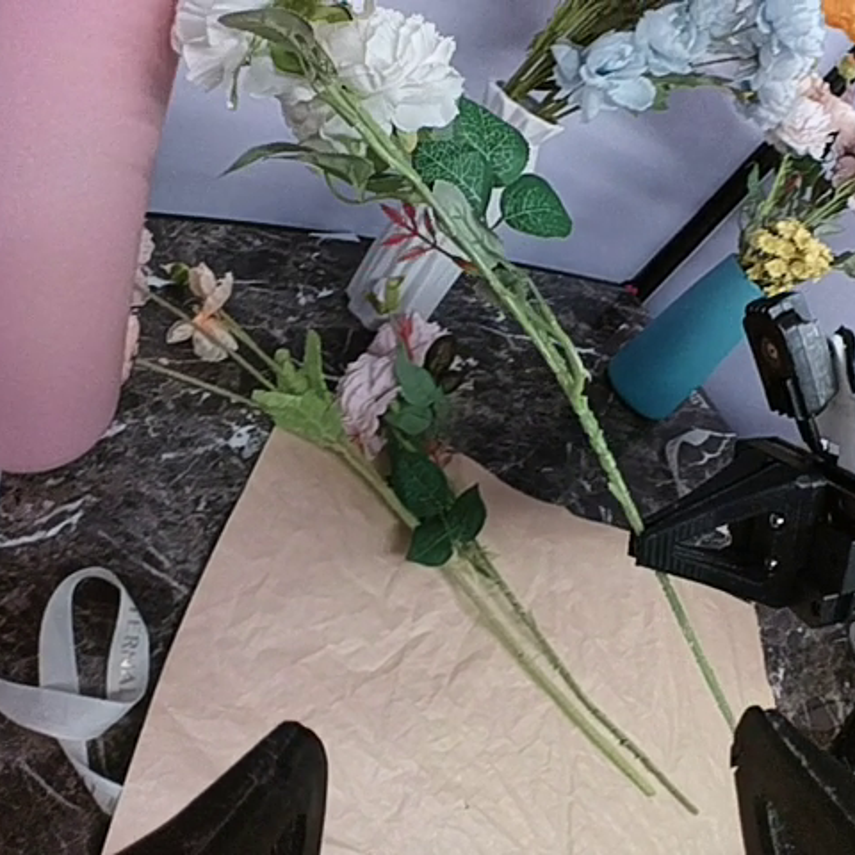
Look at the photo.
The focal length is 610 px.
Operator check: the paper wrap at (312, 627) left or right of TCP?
left
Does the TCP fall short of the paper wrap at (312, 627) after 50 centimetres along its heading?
nope
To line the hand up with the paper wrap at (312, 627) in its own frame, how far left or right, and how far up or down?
left by 12.6 centimetres, down by 15.8 centimetres
